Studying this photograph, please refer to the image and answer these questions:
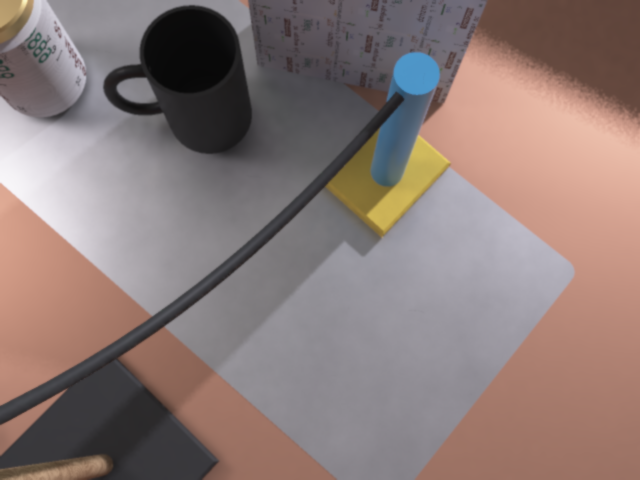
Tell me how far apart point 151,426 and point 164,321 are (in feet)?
0.708

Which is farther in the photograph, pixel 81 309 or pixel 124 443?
pixel 81 309

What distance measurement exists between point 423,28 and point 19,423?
1.374 ft

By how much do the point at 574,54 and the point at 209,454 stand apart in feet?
1.463

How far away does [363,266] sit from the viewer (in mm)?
627

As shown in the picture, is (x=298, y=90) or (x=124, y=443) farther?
(x=298, y=90)

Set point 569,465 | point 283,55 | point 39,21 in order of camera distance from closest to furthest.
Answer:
point 39,21 < point 569,465 < point 283,55

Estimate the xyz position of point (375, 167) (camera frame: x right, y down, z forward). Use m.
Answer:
(0.043, -0.056, 0.601)

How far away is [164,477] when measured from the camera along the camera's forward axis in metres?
0.574

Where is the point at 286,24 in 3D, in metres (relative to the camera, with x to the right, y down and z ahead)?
(-0.025, -0.161, 0.584)

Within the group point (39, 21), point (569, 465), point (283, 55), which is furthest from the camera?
point (283, 55)

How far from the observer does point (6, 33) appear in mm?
526

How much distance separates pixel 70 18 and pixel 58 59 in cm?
9.9

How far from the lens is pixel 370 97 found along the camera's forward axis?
66.0 cm

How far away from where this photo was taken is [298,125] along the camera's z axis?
653 mm

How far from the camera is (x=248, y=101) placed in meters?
0.619

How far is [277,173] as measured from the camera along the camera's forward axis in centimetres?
64.3

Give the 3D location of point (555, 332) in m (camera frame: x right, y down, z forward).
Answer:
(0.185, 0.073, 0.617)

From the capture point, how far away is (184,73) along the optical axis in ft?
2.090

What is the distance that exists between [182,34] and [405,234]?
23.2 cm

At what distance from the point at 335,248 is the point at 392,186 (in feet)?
0.221

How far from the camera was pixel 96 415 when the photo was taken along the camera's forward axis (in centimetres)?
58.3

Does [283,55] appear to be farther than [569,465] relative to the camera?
Yes
